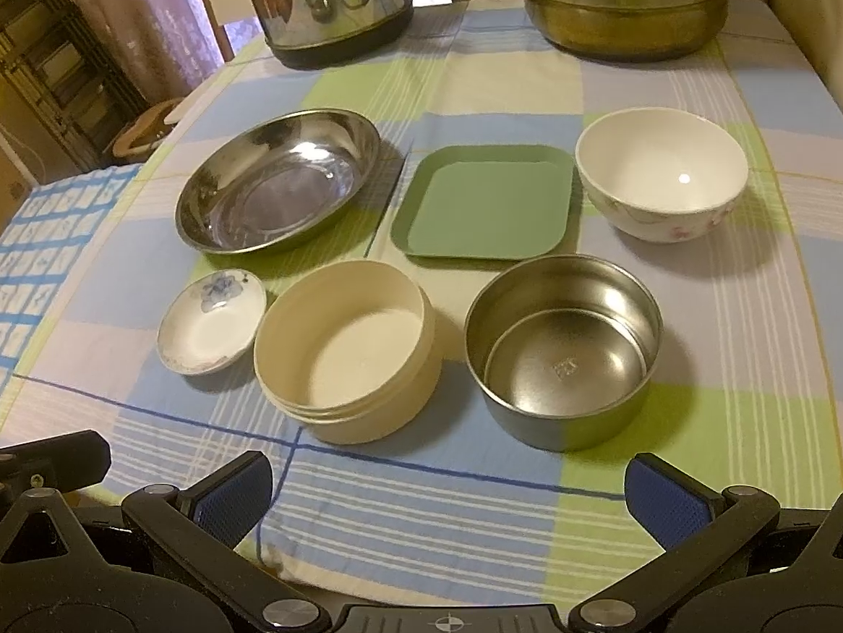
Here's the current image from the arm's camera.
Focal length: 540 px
Question: Which vertical edge of the picture, right or left, is nearest to the white bowl seen at column 664, row 174?
Answer: Right

Question: Between the white bowl seen at column 664, row 174 and the image centre, which has the smaller pixel x-coordinate, the centre or the object?
Answer: The centre

